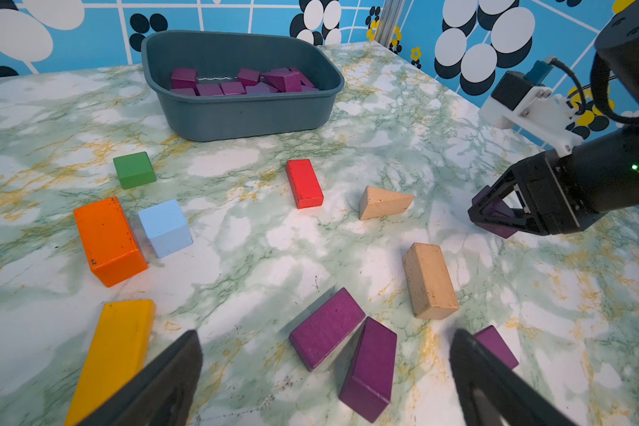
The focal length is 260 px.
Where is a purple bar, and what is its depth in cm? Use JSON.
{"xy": [317, 336], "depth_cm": 19.8}
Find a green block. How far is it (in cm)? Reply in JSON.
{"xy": [135, 170], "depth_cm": 25.6}
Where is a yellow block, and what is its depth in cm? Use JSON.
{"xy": [117, 353], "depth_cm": 16.4}
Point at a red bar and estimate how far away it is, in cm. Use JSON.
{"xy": [299, 170], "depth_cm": 30.7}
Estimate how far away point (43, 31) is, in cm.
32.6
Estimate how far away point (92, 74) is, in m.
0.36
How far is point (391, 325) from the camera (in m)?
0.23
